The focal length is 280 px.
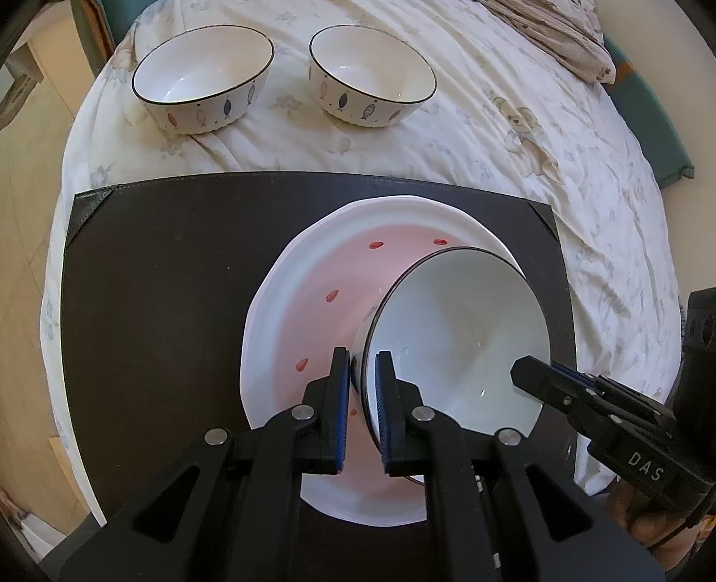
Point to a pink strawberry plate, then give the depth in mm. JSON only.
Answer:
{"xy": [313, 277], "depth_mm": 148}

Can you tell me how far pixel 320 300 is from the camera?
15.5 centimetres

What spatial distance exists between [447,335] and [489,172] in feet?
0.654

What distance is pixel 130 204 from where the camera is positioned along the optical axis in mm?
149

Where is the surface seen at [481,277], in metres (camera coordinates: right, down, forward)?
(0.065, -0.007, 0.140)

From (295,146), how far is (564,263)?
1.013 ft

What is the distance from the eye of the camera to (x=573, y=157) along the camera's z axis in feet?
0.980

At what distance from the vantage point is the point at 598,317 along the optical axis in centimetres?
25.3

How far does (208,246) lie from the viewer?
0.540 feet

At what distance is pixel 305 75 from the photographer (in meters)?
0.209

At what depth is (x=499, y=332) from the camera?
0.476 ft

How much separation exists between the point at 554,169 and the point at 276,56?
0.357 meters

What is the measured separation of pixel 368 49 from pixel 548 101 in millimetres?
358

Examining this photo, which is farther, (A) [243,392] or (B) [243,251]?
(B) [243,251]

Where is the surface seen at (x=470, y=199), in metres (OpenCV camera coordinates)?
(0.103, -0.083, 0.234)

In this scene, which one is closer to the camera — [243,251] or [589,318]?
[243,251]

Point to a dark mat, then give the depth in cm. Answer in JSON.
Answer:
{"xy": [166, 286], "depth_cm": 15.2}

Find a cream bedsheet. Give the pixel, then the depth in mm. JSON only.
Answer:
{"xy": [473, 130], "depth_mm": 256}

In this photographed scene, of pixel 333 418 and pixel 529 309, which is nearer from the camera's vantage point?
pixel 333 418

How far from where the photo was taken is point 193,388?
0.487ft
